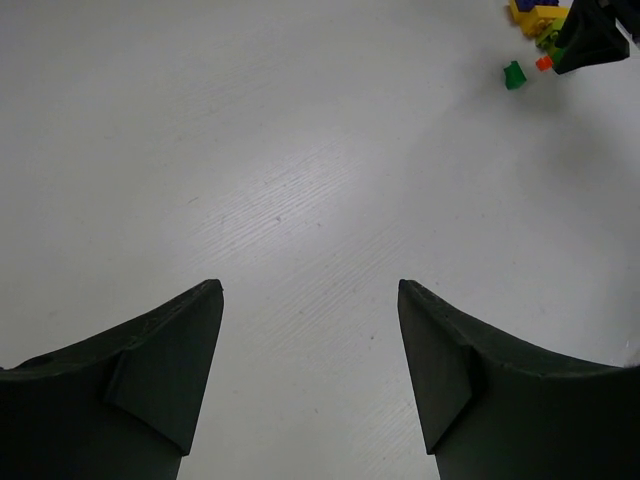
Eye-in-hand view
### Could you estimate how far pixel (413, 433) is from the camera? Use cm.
That's 36.6 cm.

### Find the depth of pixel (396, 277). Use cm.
Approximately 40.3 cm.

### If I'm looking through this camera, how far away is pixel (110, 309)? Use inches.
It's 13.0 in away.

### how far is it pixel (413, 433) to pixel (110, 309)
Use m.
Around 0.295 m, point to point.

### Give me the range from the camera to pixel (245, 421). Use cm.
Approximately 33.3 cm.

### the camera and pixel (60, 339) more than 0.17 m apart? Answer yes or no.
yes

